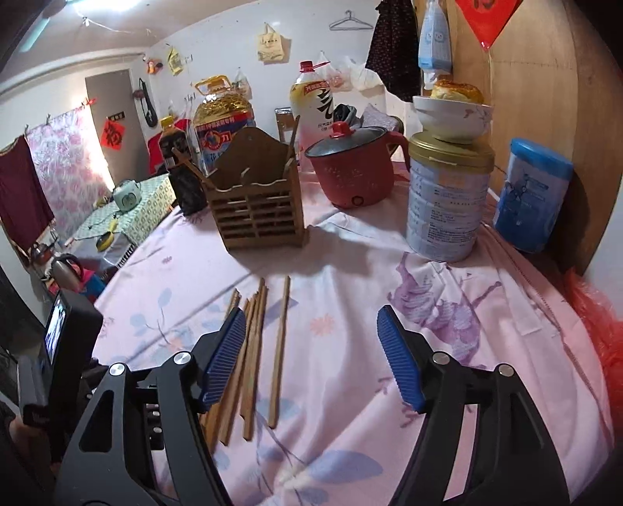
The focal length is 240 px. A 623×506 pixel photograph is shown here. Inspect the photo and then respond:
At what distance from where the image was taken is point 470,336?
216 millimetres

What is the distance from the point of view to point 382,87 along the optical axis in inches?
76.30

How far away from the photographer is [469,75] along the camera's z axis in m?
0.47

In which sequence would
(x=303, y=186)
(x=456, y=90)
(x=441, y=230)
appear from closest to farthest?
(x=456, y=90) < (x=441, y=230) < (x=303, y=186)

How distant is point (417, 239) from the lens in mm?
342

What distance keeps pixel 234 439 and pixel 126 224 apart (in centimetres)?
165.9

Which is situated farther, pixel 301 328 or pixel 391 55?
pixel 391 55

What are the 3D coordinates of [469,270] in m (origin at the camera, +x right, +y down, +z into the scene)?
(0.231, 0.032, 0.296)

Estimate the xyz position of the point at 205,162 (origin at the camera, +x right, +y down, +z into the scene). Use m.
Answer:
(-0.297, -0.239, 0.586)

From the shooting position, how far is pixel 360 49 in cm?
169.9

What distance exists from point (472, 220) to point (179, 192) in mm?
630

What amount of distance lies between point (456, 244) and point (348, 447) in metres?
0.29

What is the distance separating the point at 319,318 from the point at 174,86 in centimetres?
315.6

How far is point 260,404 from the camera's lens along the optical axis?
0.20 meters

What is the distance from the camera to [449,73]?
22.95 inches

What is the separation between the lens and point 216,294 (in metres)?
0.34

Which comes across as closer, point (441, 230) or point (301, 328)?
point (301, 328)
